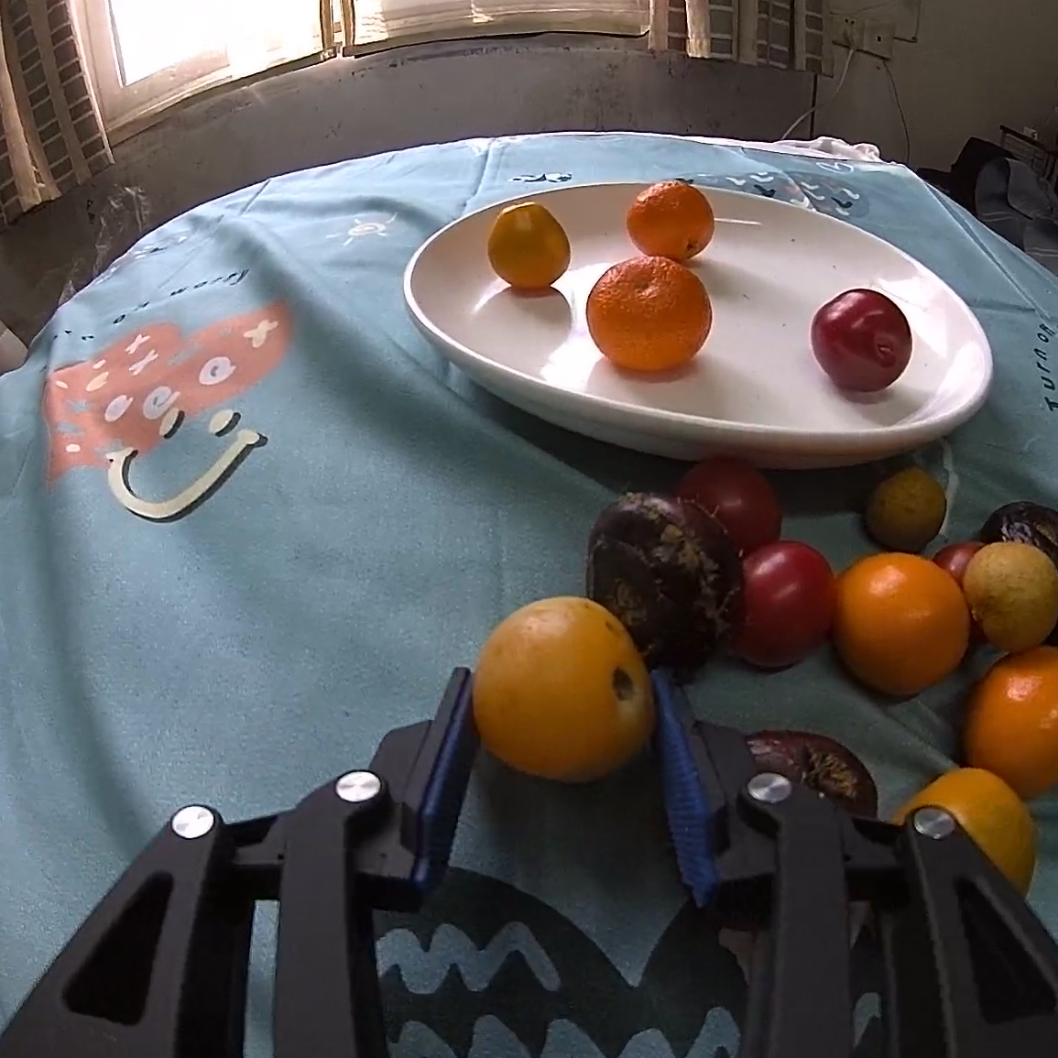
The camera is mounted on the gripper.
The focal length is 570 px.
Width of the yellow-orange fruit please. Report lengths in mm. -> approximately 35 mm
Camera distance of the yellow-orange fruit in mm? -> approximately 98 mm
